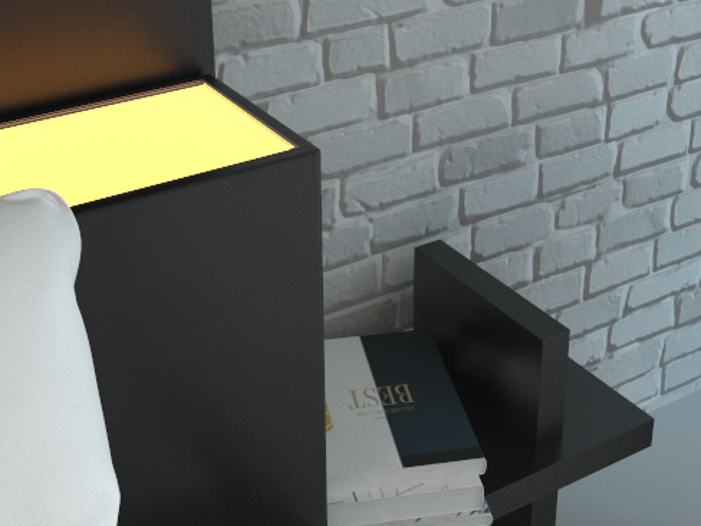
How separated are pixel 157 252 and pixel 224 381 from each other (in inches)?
6.1

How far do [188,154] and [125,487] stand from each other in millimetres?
295

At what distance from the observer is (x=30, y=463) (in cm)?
81

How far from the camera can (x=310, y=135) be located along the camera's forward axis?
1450 millimetres

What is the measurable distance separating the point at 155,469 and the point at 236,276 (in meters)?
0.19

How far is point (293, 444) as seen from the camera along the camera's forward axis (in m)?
1.22

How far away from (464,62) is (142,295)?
2.06ft

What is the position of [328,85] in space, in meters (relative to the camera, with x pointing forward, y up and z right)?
(1.43, 0.20, -0.03)

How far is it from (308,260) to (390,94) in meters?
0.41

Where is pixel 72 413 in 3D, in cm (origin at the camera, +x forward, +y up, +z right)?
(84, -10, -18)

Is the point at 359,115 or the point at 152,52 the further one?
the point at 359,115

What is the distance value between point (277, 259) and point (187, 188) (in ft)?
0.40

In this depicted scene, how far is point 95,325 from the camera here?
1040 millimetres

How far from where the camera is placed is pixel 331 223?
1.52m

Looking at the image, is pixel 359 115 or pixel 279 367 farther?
pixel 359 115

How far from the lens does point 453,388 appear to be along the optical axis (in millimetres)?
1461

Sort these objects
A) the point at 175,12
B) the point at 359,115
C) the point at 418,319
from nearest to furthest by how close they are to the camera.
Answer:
the point at 175,12 → the point at 359,115 → the point at 418,319

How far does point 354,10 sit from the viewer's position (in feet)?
4.62

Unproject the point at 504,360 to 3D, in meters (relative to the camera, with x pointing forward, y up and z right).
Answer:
(1.49, -0.11, 0.18)

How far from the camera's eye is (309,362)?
1.18m

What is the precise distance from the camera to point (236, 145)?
1094 mm

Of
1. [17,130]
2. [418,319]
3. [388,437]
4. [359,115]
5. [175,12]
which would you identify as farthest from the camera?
[418,319]
